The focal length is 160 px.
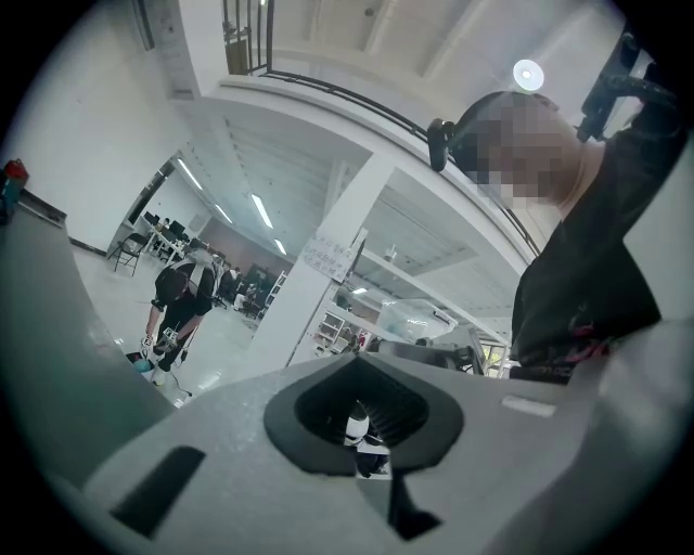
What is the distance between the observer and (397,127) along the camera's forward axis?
1.214 metres

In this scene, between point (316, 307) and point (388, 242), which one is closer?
point (316, 307)

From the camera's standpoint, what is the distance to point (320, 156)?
1.782 metres

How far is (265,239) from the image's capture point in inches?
178.85

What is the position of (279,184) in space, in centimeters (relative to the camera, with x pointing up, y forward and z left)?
(166.6, 264.5, 129.8)

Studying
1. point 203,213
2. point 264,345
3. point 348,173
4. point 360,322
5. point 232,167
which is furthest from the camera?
point 203,213

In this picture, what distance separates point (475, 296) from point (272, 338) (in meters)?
3.641

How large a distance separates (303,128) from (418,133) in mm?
1125

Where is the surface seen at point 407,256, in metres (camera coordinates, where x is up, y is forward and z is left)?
(0.345, 2.857, -1.032)

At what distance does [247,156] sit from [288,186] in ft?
3.073

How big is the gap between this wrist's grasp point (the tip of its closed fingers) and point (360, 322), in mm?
928

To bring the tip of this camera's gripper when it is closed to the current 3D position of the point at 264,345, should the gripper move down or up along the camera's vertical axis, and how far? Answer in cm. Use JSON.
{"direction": "down", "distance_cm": 31.1}

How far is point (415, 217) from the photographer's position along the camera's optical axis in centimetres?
197.2

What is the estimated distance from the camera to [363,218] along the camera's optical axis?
1.046m

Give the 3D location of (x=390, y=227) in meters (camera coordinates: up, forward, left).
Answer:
(0.727, 2.365, -0.613)

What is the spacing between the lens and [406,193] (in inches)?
55.14

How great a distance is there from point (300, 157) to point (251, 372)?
2431 mm

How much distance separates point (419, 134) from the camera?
126.4cm

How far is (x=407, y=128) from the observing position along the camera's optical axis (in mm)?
1247

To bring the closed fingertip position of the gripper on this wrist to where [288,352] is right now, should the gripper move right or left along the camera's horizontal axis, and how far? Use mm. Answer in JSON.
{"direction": "left", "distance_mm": 327}

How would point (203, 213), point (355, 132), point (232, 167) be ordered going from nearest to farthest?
point (355, 132), point (232, 167), point (203, 213)

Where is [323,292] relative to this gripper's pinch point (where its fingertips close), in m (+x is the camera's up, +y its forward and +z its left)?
(-0.039, 0.784, 0.154)

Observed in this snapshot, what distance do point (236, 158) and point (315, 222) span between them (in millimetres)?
2002

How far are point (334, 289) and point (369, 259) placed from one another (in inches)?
15.01

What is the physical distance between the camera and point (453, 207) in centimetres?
129.0

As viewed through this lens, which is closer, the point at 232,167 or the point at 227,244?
the point at 232,167

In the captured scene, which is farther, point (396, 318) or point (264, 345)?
point (396, 318)
